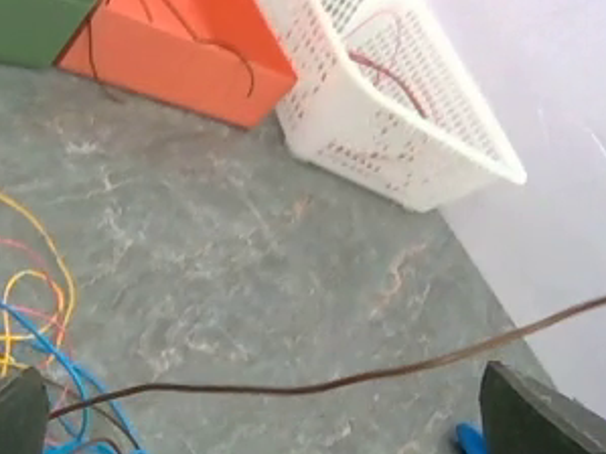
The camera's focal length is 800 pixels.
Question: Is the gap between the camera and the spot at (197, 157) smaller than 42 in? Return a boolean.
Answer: true

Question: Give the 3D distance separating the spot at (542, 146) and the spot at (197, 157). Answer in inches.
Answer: 16.7

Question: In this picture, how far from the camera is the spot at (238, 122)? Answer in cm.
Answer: 65.9

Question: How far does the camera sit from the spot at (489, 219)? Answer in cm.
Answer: 88.3

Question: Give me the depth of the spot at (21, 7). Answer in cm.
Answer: 46.7

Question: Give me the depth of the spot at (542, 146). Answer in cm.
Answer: 85.8

